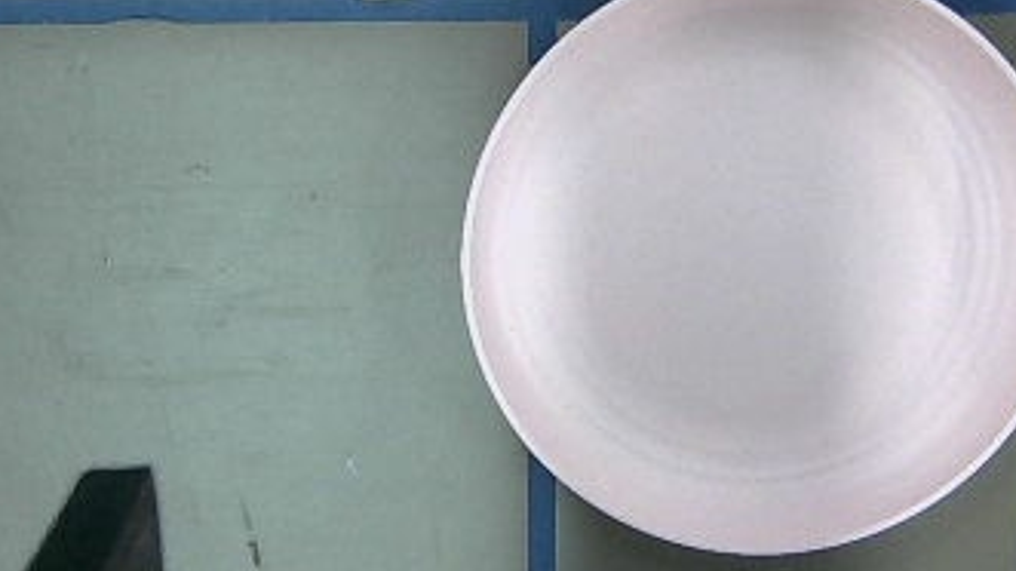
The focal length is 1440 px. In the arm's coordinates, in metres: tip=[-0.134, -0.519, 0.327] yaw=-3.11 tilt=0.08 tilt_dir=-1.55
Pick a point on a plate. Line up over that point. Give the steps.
Plate: pixel (771, 234)
Going straight down, the gripper lands at: (543, 153)
Gap right in the picture ≈ 0.076 m
Gap up in the picture ≈ -0.029 m
Picture right, in the arm's axes = (cos(yaw), sin(yaw)) = (cos(-3.11), sin(-3.11)) = (-1.000, -0.032)
Picture up, in the arm's axes = (-sin(yaw), cos(yaw)) = (0.032, -1.000)
Move = gap right × picture right + gap up × picture up = 0.076 × (-1.000, -0.032) + (-0.029) × (0.032, -1.000) = (-0.077, 0.027) m
Target = tip + move = (-0.134, -0.519) + (-0.077, 0.027) = (-0.211, -0.492) m
Distance to move = √((-0.077)² + 0.027²) = 0.082 m
Lined up already (within 0.02 m)? 0.082 ≥ 0.02, so no
